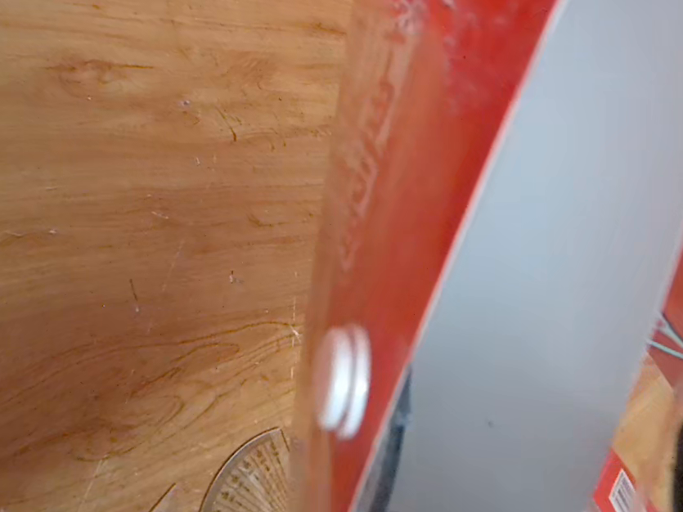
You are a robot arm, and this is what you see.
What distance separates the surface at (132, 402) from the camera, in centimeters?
24.2 centimeters
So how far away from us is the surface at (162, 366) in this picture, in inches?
10.1 inches
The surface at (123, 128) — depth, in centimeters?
31.6 centimeters
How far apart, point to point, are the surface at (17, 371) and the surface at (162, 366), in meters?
0.055 meters
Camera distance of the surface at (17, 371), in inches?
8.9 inches
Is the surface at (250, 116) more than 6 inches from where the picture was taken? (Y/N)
Y
